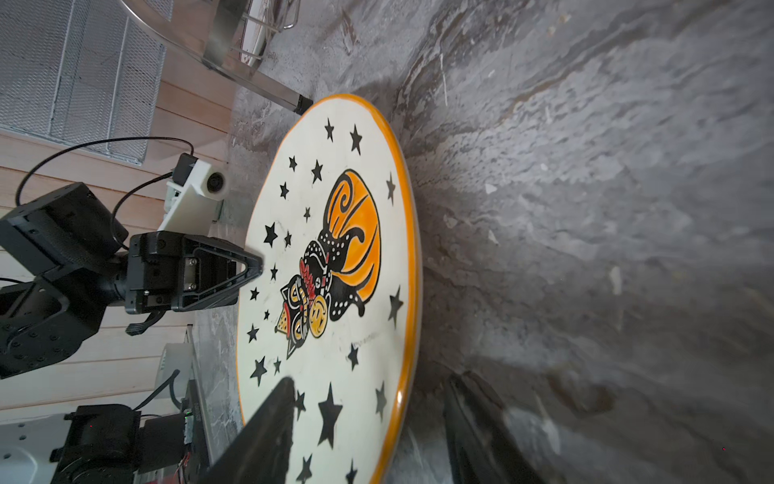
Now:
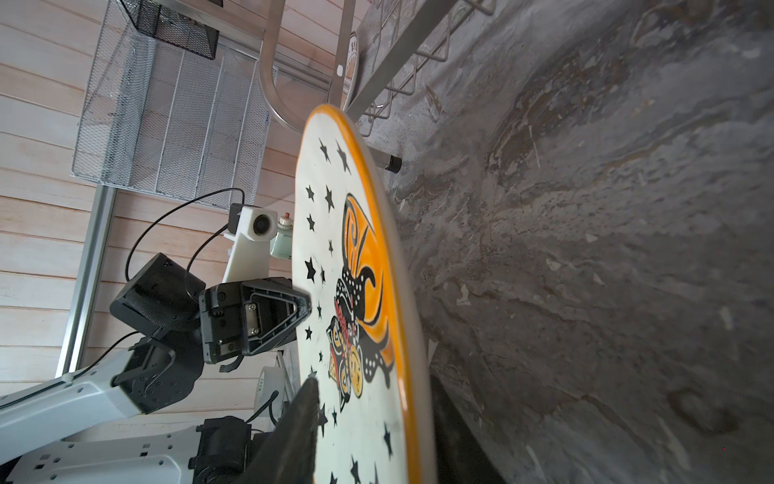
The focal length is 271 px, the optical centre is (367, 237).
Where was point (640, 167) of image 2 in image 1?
[548, 101]
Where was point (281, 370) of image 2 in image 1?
[189, 346]
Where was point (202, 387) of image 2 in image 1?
[82, 371]
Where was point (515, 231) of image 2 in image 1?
[417, 183]
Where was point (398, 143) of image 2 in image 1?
[310, 83]
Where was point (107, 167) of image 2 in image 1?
out of view
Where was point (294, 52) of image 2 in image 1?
out of view
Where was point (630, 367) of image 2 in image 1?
[514, 339]
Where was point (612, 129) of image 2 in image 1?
[524, 54]
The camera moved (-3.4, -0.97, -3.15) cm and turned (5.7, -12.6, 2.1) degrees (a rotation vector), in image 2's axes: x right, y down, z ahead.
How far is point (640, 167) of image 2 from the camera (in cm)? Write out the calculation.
Match in image 1: (548, 101)
Lens distortion: small, but non-square pixels can throw off triangulation
Estimated depth ≈ 10.8 cm
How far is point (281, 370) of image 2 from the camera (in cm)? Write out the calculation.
Match in image 1: (189, 346)
Lens distortion: small, but non-square pixels can throw off triangulation
Estimated depth ≈ 64.6 cm
